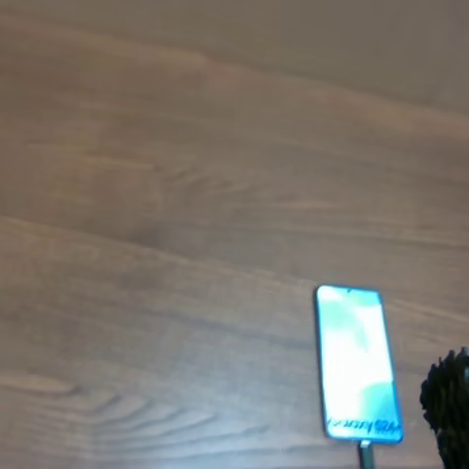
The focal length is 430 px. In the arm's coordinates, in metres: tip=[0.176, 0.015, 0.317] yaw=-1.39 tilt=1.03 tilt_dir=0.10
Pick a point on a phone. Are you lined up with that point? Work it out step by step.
Phone: pixel (360, 405)
Where the gripper would land, going straight down: below the image
Error right in the image ≈ 0.210 m
Error up in the image ≈ 0.062 m
Image right, in the arm's axes = (cos(yaw), sin(yaw)) = (cos(-1.39), sin(-1.39)) = (0.180, -0.984)
Image up, in the arm's axes = (-sin(yaw), cos(yaw)) = (0.984, 0.180)
Move = error right × image right + error up × image up = 0.210 × (0.180, -0.984) + 0.062 × (0.984, 0.180) = (0.099, -0.195) m
Target = tip + move = (0.176, 0.015) + (0.099, -0.195) = (0.275, -0.180) m
Distance to move = √(0.099² + (-0.195)²) = 0.219 m
Lined up (within 0.02 m)? 0.219 ≥ 0.02, so no
